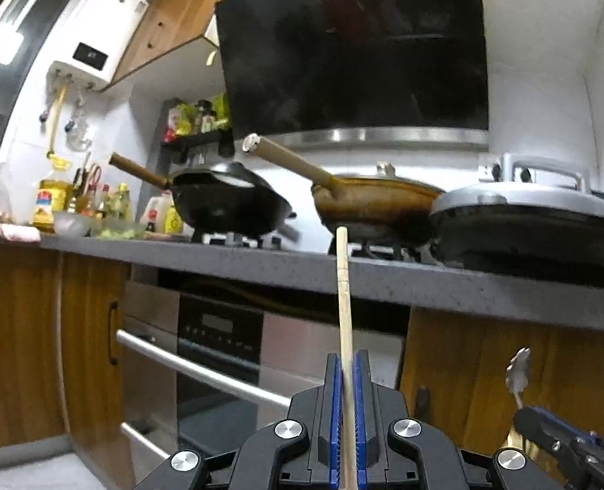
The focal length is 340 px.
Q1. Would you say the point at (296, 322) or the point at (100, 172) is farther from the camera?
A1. The point at (100, 172)

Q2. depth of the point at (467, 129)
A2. About 32.7 inches

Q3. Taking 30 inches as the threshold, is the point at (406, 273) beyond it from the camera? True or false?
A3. False

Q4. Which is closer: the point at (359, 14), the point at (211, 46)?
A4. The point at (359, 14)

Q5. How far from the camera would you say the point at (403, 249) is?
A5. About 25.4 inches

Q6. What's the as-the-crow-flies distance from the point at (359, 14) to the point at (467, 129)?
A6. About 18.4 inches

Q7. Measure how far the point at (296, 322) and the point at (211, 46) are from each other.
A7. About 42.8 inches

